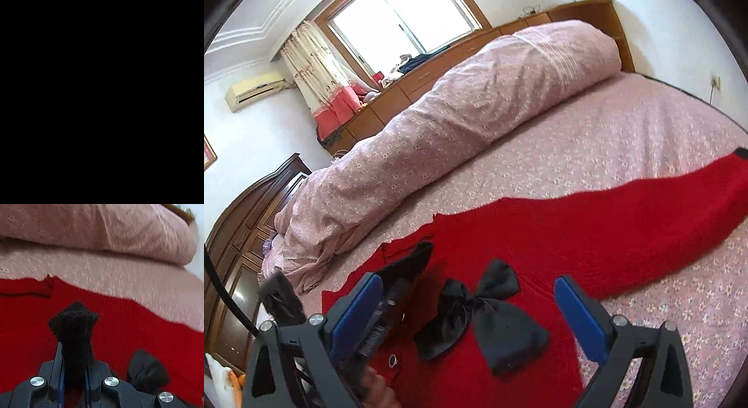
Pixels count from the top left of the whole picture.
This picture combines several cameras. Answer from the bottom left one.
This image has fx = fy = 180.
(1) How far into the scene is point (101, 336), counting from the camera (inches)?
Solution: 7.8 in
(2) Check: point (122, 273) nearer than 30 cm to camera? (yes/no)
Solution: No
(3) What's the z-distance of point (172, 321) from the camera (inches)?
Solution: 11.9 in
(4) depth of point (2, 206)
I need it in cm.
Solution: 21.1 cm
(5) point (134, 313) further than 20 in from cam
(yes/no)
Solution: No
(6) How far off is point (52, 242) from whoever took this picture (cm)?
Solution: 31.3 cm
